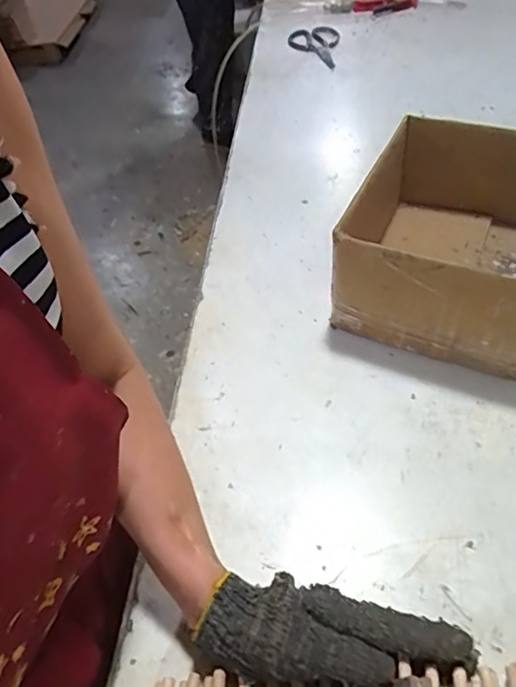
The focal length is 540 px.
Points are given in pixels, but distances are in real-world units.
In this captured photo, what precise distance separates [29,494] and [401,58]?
1.032 meters

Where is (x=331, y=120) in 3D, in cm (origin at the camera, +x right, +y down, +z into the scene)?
(12.1, -36.9, 89.9)

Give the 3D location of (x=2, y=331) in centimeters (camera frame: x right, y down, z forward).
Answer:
(-10.6, -0.5, 22.7)

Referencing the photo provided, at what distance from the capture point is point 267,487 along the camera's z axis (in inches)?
19.08

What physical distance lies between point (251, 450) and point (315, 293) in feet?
0.700

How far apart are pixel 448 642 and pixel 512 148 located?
0.525 m

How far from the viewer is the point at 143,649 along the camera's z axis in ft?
1.332

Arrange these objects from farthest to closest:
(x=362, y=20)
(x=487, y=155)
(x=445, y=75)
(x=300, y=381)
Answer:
1. (x=362, y=20)
2. (x=445, y=75)
3. (x=487, y=155)
4. (x=300, y=381)

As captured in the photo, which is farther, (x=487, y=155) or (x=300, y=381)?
(x=487, y=155)

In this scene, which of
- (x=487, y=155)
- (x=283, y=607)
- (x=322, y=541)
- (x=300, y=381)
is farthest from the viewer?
(x=487, y=155)

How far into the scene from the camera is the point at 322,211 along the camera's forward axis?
28.77 inches

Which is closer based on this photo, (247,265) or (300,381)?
(300,381)

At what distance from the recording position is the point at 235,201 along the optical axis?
2.527 feet

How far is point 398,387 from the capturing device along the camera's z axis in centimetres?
54.7

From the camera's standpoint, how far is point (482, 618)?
404mm

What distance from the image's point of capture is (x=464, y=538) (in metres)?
0.444

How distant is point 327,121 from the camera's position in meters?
0.899

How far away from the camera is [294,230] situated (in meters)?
0.718

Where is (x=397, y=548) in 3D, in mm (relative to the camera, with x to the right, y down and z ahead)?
(113, 167, 444)

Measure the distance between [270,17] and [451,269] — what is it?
37.31 inches

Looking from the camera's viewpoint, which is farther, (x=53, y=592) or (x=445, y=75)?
(x=445, y=75)

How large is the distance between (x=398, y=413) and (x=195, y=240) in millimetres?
1662

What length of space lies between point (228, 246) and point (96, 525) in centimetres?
45.2
